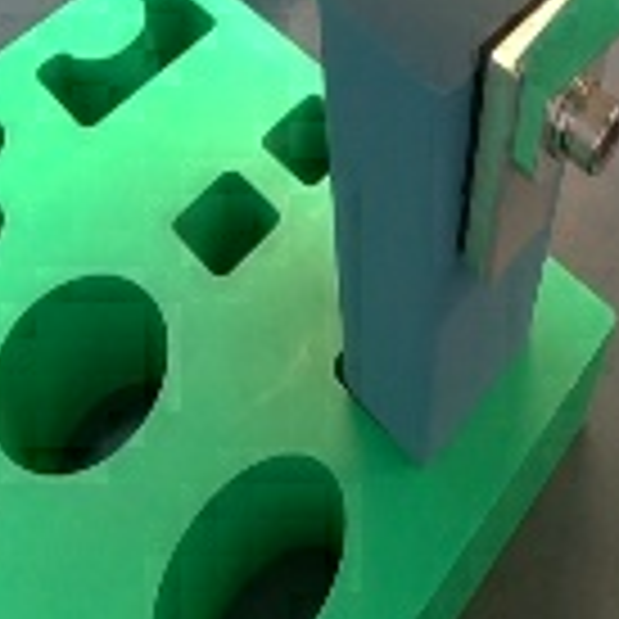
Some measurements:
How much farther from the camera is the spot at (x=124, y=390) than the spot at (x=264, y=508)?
Roughly 0.058 m.
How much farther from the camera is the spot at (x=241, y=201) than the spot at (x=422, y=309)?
Roughly 0.105 m.
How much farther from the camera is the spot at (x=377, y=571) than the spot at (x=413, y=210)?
Roughly 0.045 m.
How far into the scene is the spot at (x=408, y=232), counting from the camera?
I'd estimate 0.139 m.
